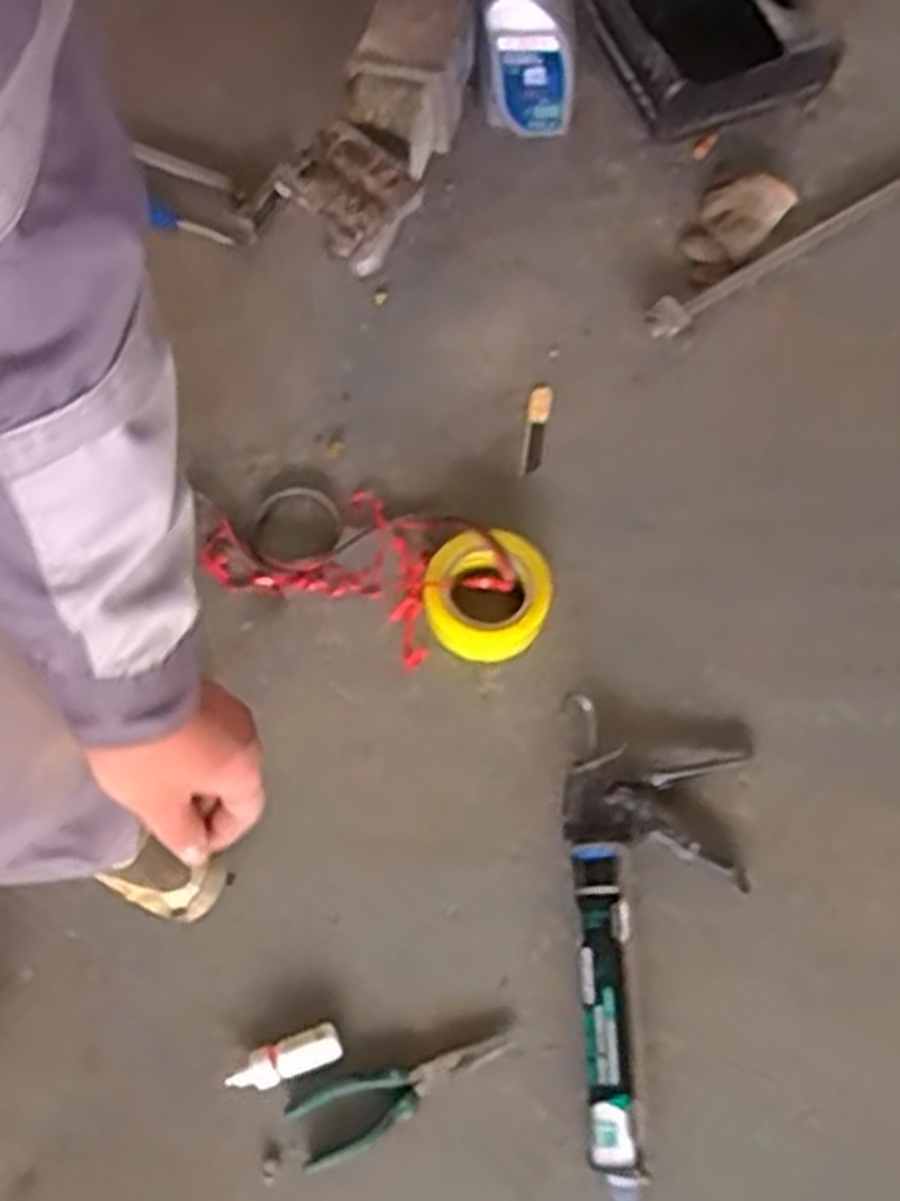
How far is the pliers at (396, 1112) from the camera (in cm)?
91.4
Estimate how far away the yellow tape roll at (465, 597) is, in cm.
105.1
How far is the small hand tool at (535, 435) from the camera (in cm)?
114.1
